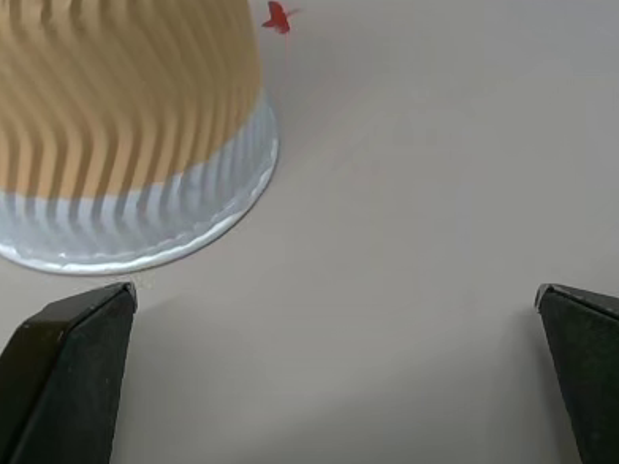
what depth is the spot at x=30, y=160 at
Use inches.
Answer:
3.9 in
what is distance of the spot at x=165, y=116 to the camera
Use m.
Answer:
0.103 m
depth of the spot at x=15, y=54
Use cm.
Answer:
8.7 cm
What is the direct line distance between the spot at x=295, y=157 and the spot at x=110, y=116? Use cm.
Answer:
5.0 cm
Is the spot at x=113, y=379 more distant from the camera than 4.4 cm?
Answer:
yes
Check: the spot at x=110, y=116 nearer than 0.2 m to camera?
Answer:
yes
